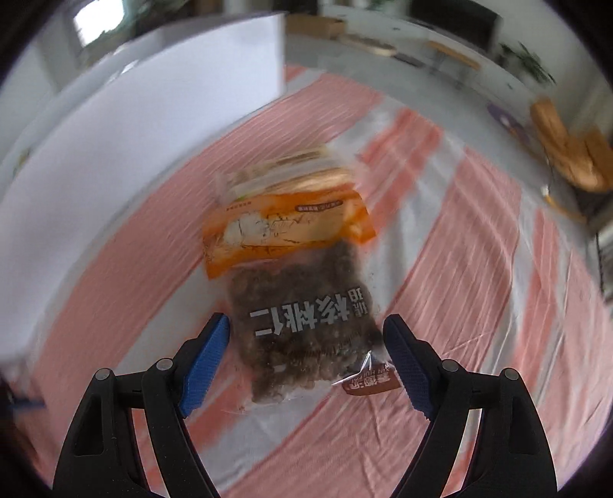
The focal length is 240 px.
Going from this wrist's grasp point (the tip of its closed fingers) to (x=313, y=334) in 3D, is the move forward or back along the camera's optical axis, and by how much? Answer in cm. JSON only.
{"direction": "back", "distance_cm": 3.2}

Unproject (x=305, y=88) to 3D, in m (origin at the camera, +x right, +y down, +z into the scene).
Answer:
(0.002, -0.177, 0.210)

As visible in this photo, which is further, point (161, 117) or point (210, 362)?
point (161, 117)

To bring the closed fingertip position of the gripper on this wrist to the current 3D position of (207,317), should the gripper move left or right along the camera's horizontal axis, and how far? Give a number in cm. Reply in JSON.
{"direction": "left", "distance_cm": 5.3}

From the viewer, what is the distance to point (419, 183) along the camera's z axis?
0.157 m

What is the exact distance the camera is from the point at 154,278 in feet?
0.412

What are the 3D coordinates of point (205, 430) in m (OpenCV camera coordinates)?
(-0.052, 0.094, 0.092)

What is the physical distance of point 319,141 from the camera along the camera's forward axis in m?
0.171

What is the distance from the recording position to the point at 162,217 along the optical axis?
144 millimetres

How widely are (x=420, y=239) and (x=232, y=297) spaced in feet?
0.381

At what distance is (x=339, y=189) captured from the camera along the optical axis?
0.127 metres

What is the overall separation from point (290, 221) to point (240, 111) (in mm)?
138

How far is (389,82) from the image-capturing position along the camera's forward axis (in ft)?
4.209

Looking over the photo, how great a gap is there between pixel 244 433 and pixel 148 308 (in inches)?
3.54

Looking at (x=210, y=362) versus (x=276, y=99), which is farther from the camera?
(x=276, y=99)

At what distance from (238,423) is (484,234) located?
7.99 inches

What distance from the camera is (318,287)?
10.5 centimetres

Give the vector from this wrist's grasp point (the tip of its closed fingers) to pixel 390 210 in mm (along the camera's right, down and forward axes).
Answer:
(56, -65, 17)

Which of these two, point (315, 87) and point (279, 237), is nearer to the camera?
point (279, 237)

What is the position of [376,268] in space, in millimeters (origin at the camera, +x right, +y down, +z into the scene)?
(41, 8, 130)

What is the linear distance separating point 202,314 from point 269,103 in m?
0.198

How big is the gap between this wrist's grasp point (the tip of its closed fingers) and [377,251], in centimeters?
5.7

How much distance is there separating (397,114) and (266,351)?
0.767 ft

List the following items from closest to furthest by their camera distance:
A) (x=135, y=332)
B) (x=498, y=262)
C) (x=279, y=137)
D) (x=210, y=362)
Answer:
1. (x=210, y=362)
2. (x=135, y=332)
3. (x=498, y=262)
4. (x=279, y=137)

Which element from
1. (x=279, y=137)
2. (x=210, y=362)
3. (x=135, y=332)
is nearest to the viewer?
(x=210, y=362)

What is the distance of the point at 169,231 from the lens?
13.9 centimetres

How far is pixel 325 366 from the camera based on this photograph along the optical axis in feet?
0.305
